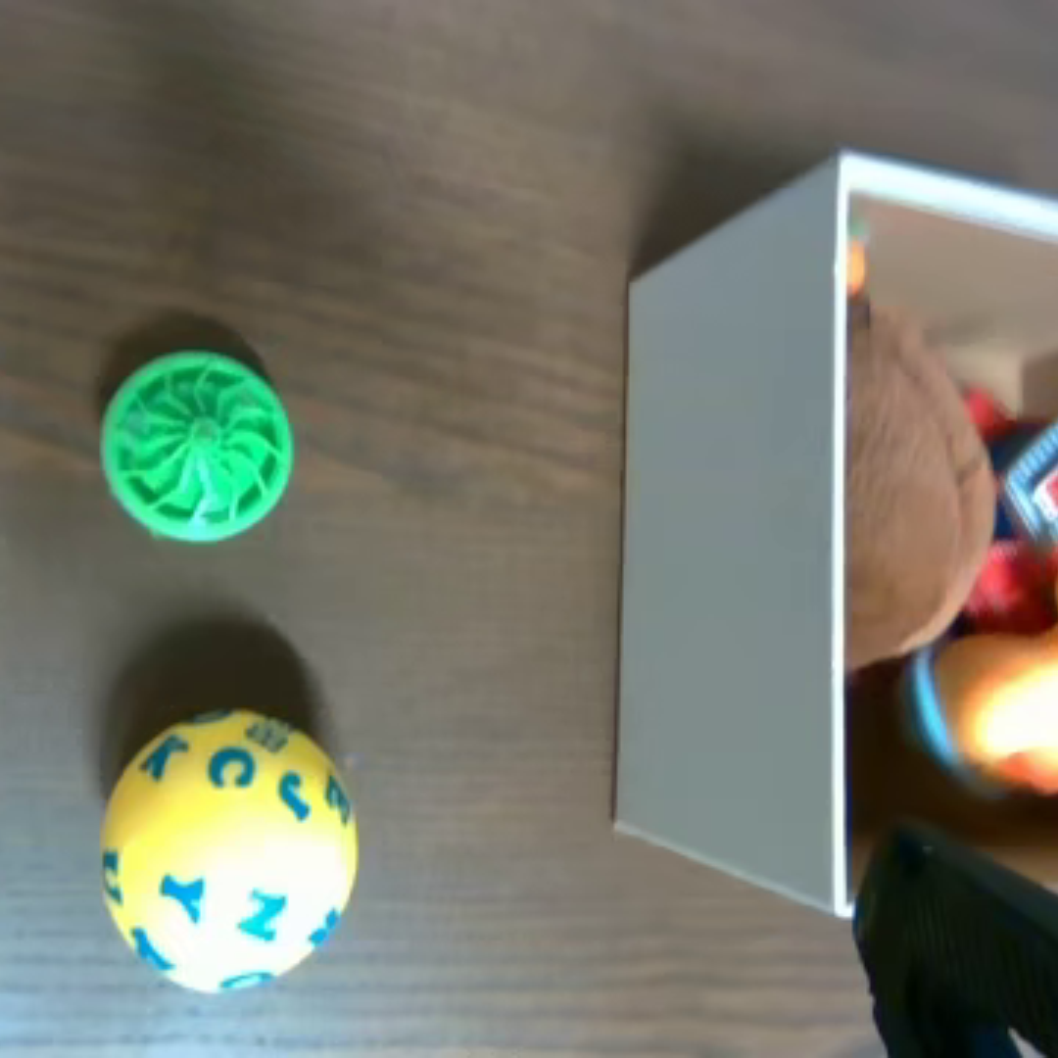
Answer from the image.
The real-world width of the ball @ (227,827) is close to 6 cm.
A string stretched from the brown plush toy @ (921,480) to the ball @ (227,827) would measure 20 cm.
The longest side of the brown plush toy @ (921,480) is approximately 9 cm.
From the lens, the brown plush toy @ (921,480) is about 25 cm away.
